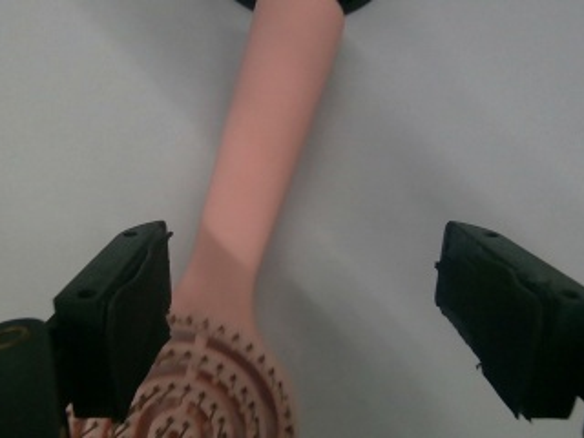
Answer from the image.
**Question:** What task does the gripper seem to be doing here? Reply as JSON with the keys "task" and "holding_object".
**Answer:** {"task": "reaching toward a hairbrush, perhaps to pick it up", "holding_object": false}

**Question:** Please estimate how far the pink plastic hairbrush seen at (263, 183) lies from the point at (46, 134).
**Answer:** 8.4cm

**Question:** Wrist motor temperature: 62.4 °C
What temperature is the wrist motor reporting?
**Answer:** 62.4 °C

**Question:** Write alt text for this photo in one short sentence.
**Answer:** A pink hairbrush lies on a pale surface between the open dark jaws of a gripper.

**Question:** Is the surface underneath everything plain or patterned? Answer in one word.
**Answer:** Plain

